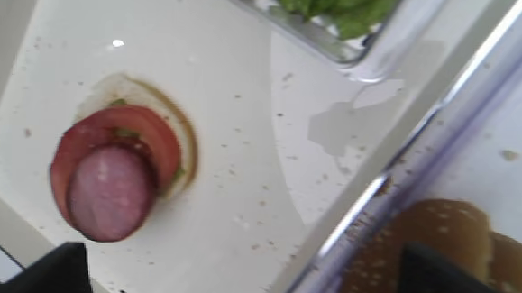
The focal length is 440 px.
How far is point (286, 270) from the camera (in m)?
0.260
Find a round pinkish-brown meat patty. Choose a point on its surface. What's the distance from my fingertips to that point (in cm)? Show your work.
Where the fingertips would meet: at (244, 276), depth: about 11.9 cm
Round pinkish-brown meat patty: at (113, 190), depth: about 24.0 cm
Ahead = object depth - fingertip depth = 24.0 - 11.9 = 12.1 cm
Right of the fingertips: about -7.2 cm
Down from the fingertips: about -1.3 cm
Straight-line distance = sqrt(ahead^2 + right^2 + down^2) = sqrt(12.1^2 + (-7.2)^2 + (-1.3)^2) = 14.1 cm
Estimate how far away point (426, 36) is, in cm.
20.8
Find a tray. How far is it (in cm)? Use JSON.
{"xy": [367, 62], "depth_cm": 22.1}
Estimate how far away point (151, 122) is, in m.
0.246
